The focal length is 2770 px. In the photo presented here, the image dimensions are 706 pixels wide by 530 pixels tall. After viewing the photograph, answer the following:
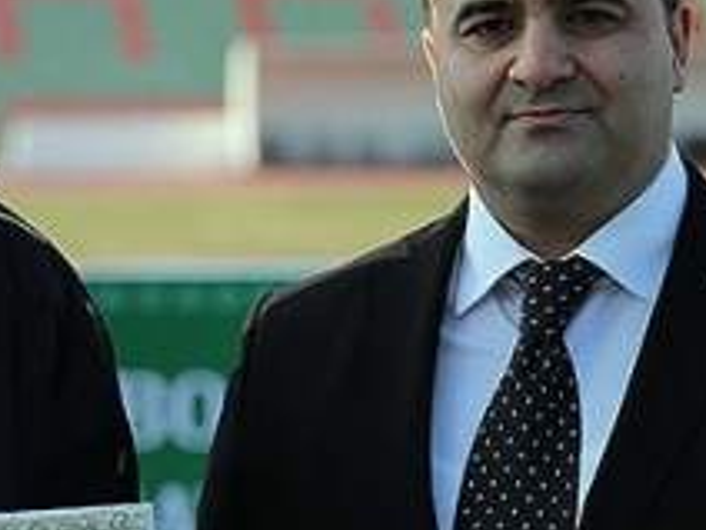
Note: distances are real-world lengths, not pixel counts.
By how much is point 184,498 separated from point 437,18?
5784 millimetres

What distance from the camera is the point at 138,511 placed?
278 cm

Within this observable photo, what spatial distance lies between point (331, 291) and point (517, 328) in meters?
0.24

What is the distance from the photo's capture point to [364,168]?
39607 mm

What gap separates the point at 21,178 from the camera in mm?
37279

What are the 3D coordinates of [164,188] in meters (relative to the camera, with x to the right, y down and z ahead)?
(-2.37, -0.97, 34.92)

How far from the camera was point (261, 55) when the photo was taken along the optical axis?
39915mm

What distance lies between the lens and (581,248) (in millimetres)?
3161

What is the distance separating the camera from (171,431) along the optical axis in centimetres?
890

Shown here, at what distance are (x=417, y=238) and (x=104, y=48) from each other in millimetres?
41953

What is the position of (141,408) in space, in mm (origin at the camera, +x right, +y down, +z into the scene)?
(-681, 462, 8905)

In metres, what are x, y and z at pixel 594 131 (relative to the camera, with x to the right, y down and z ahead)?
(0.27, -0.15, 3.10)

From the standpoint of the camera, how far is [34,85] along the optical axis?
4313 centimetres

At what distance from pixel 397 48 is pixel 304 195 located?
29.4 feet

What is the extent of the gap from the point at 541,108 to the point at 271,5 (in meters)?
44.9

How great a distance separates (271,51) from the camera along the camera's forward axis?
132ft

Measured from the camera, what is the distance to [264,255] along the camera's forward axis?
22.9m
